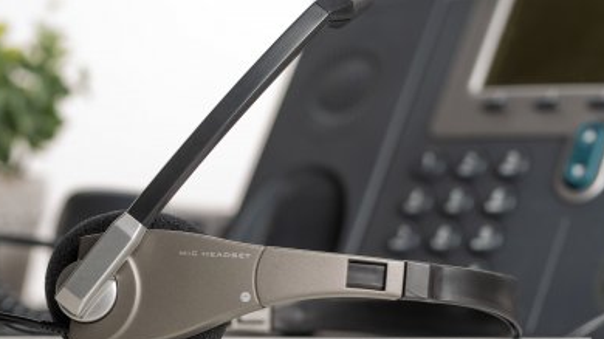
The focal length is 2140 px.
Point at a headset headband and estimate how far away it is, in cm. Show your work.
Pixel: (264, 285)
Edge pixels: (62, 276), (511, 279)
Apparent size = √((511 − 62)² + (279 − 276)²) = 449 px
True size ≈ 14.2 cm
Depth = focal length × true size ÷ apparent size = 2140 × 14.2 ÷ 449 = 67.7 cm
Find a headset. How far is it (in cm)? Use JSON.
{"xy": [214, 277], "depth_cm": 67.8}
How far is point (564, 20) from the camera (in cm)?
93.4
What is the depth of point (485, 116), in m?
0.917
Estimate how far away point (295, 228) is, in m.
0.960
